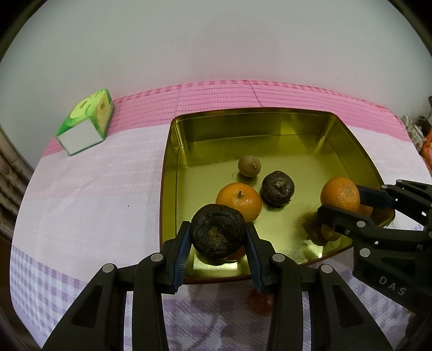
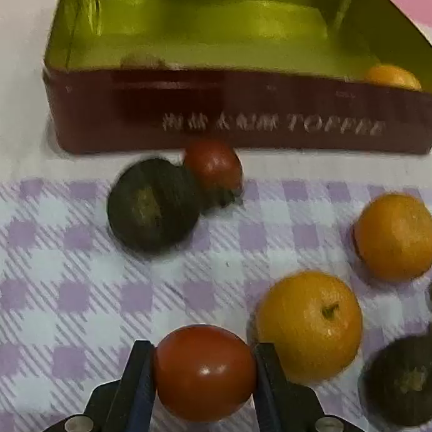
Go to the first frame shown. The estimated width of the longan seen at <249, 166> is 2.5cm.
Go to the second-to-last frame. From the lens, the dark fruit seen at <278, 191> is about 15.6cm away.
